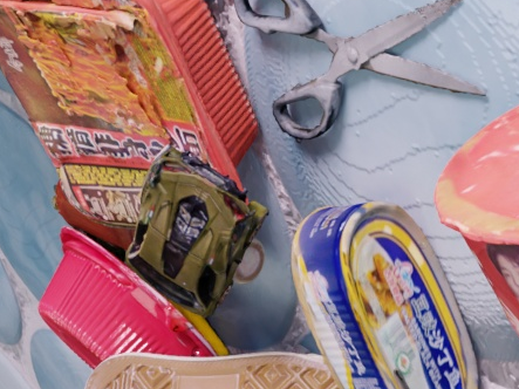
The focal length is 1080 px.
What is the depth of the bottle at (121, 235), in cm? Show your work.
Edges: (54, 207), (263, 266)
Physical size ≈ 16.0 cm
Size in the image = √((263 - 54)² + (266 - 207)²) = 217 px
Depth = focal length × physical size / size in the image = 1080 × 16.0 / 217 = 79.6 cm
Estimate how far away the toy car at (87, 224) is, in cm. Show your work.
Edges: (53, 198), (128, 246)
Physical size ≈ 7.4 cm
Size in the image = √((128 - 53)² + (246 - 198)²) = 89 px
Depth = focal length × physical size / size in the image = 1080 × 7.4 / 89 = 89.8 cm
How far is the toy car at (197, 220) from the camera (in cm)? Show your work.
Edges: (221, 174), (161, 294)
Physical size ≈ 8.1 cm
Size in the image = √((221 - 161)² + (294 - 174)²) = 134 px
Depth = focal length × physical size / size in the image = 1080 × 8.1 / 134 = 65.3 cm
